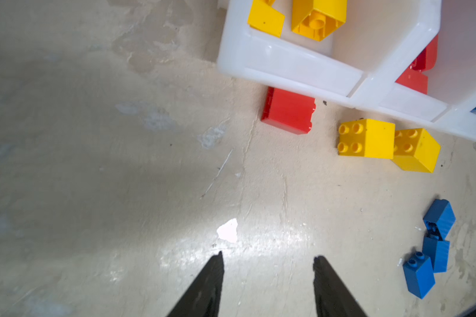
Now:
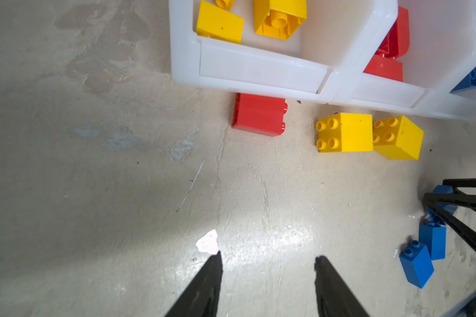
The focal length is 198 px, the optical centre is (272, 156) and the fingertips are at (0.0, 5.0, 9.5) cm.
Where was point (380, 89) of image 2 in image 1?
[406, 100]
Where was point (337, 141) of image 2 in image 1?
[360, 146]
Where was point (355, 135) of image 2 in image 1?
[378, 142]
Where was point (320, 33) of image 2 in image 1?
[355, 38]
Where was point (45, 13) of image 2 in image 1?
out of view
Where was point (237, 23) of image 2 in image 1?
[279, 19]
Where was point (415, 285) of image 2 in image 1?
[416, 295]
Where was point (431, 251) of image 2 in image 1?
[433, 263]
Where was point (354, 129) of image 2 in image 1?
[377, 136]
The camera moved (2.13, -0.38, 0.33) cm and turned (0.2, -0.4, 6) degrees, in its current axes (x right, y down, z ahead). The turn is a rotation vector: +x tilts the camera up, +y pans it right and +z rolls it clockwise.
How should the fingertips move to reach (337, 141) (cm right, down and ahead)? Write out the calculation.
Match in image 1: (360, 146)
Lens distortion: small
With the camera's turn undone = (360, 146) rotated by (-0.2, 0.4, -6) degrees = (360, 137)
Disparity in x = 360 - 337 = 23 px
Pixels from centre = 360 - 272 = 88 px
Depth = (focal length * move right - pixels from centre * move ahead) / disparity = (198 * 2.13 - 88 * 0.33) / 23 = (421.74 - 29.04) / 23 = 392.7 / 23 = 17.1 cm
Right of the camera = (x - centre x) * depth / focal length = (337 - 272) * 17.1 / 198 = 5.6 cm
Down from the camera = (y - centre y) * depth / focal length = (141 - 156) * 17.1 / 198 = -1.3 cm
From the fingertips = (right, down, depth) - fingertips = (5.6, -1.3, 17.1) - (0.0, 5.0, 9.5) = (5.6, -6.3, 7.6) cm
Between the fingers? no
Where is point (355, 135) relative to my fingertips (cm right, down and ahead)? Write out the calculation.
Match in image 1: (378, 142)
Lens distortion: small
With the camera's turn undone = (378, 142) rotated by (-0.2, 0.4, -6) degrees = (378, 132)
Disparity in x = 378 - 355 = 23 px
Pixels from centre = 378 - 272 = 106 px
Depth = (focal length * move right - pixels from centre * move ahead) / disparity = (198 * 2.13 - 106 * 0.33) / 23 = (421.74 - 34.98) / 23 = 386.76 / 23 = 16.8 cm
Right of the camera = (x - centre x) * depth / focal length = (355 - 272) * 16.8 / 198 = 7.0 cm
Down from the camera = (y - centre y) * depth / focal length = (135 - 156) * 16.8 / 198 = -1.8 cm
From the fingertips = (right, down, depth) - fingertips = (7.0, -1.8, 16.8) - (0.0, 5.0, 9.5) = (7.0, -6.8, 7.3) cm
Between the fingers? no
